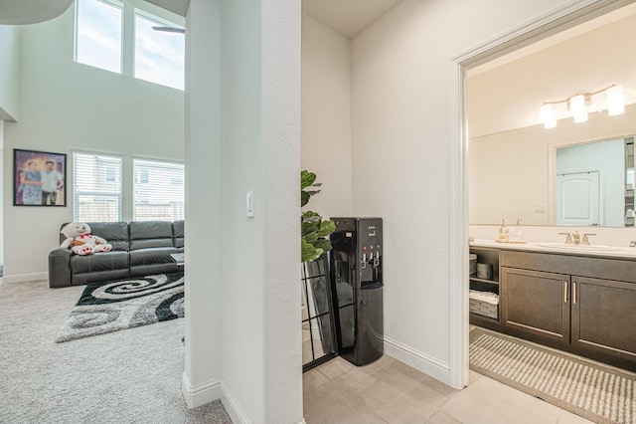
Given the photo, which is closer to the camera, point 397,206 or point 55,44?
point 397,206

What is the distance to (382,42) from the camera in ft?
7.50

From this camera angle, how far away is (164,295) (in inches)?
140

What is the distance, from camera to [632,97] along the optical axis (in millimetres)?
2234

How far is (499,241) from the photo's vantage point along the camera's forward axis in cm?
280

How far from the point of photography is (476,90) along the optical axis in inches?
127

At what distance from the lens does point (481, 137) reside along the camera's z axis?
321 cm

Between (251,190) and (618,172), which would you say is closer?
(251,190)

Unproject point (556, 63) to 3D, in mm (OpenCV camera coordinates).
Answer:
(2359, -1473, 2639)

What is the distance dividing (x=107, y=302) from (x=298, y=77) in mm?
3617

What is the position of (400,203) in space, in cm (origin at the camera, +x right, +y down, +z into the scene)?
(66, -7, 212)

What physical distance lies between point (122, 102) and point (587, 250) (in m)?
6.90

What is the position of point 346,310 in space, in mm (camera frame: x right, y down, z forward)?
(224, 775, 2107)

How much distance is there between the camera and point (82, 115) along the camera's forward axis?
15.3ft

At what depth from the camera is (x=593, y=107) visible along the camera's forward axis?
8.06ft

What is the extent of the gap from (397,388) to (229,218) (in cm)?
154

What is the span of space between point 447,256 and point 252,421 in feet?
4.88

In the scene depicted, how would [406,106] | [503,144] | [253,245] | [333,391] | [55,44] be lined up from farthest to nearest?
[55,44], [503,144], [406,106], [333,391], [253,245]

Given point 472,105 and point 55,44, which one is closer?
point 472,105

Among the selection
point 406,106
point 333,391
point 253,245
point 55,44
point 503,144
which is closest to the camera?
point 253,245

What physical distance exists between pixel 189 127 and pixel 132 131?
15.3 ft

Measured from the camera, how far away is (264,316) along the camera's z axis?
114cm

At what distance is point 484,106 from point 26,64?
22.1 feet
